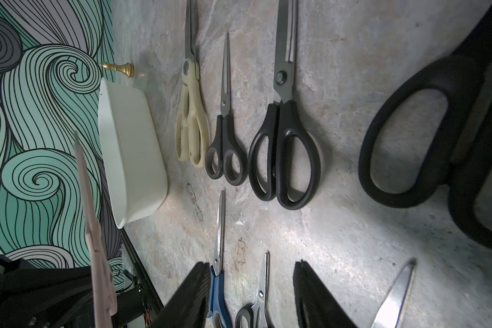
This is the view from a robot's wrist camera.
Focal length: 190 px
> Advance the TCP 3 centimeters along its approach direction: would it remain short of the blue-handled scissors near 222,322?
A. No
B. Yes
B
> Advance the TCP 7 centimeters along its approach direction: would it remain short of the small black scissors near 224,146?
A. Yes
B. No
A
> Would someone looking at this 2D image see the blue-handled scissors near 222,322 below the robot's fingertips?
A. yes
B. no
A
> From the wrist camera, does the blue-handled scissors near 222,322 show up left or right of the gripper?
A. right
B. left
B
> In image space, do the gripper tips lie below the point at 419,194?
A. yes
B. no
A
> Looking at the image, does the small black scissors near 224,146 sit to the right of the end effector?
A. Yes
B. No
B
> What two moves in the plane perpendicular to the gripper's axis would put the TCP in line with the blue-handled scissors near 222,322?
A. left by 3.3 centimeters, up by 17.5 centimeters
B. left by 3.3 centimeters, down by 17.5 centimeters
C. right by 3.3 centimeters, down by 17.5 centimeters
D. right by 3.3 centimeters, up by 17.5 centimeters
B
